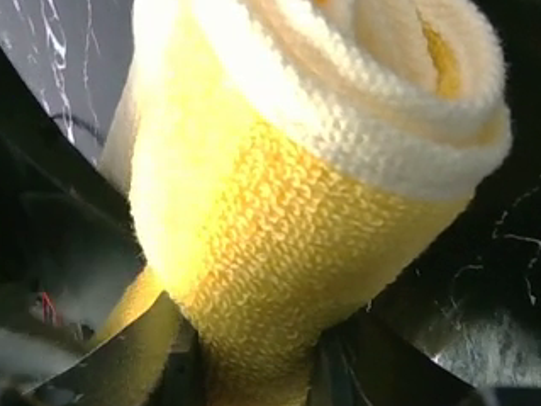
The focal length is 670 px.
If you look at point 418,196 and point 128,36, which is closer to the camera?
point 418,196

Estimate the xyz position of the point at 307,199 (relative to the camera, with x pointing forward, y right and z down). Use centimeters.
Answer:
(8.6, 0.5, 0.0)

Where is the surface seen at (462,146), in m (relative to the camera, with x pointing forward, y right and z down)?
(0.084, 0.024, -0.007)

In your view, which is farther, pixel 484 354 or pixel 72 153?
pixel 72 153

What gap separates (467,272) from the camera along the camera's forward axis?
4.86 inches

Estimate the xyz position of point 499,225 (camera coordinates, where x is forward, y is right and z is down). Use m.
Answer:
(0.113, 0.039, 0.004)

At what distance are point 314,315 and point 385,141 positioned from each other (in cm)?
3.4

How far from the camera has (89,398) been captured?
0.073 m

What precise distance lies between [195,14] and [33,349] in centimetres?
9.5

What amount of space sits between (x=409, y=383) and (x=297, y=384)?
40 mm

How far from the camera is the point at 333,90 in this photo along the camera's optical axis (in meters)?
0.080

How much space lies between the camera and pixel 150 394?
0.075m

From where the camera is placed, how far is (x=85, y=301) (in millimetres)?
200

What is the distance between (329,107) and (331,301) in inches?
1.33

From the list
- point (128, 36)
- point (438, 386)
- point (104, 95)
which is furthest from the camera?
point (104, 95)

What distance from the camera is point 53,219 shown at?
0.186 m

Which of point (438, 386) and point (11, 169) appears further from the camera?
point (11, 169)

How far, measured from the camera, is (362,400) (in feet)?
0.244

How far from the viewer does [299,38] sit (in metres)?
0.083

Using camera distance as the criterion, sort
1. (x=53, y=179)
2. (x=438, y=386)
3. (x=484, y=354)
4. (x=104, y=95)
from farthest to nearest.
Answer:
1. (x=104, y=95)
2. (x=53, y=179)
3. (x=484, y=354)
4. (x=438, y=386)

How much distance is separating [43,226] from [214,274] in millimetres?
103

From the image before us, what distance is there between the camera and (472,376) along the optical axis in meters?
0.133
